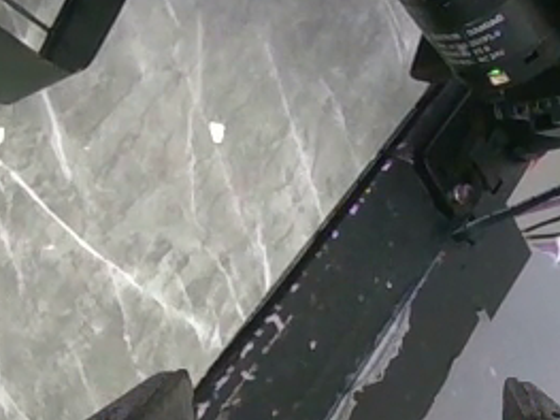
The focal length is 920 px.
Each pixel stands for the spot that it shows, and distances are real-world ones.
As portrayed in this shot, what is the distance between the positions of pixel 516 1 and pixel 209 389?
21.7 cm

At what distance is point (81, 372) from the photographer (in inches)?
14.87

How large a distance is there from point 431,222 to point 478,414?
4.66 inches

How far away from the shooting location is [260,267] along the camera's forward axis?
446mm

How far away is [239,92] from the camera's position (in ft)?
1.493

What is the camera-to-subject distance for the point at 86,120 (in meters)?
0.397

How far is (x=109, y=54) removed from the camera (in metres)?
0.411

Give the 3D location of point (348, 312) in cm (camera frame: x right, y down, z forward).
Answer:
(3.6, 5.4, 47.7)

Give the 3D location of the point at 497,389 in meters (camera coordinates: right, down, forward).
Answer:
(0.134, 0.109, 0.547)

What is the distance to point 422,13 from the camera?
1.049 ft

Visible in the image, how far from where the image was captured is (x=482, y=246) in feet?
1.824

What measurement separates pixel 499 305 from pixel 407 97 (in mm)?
141

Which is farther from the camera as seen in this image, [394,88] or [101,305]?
[394,88]

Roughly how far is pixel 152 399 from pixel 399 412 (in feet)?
1.235

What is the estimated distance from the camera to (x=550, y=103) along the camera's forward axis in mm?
355

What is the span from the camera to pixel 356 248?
488 millimetres

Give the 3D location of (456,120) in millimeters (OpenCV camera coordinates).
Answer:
(106, -53, 545)

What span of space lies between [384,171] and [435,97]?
68 millimetres

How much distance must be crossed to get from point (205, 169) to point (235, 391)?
0.338ft
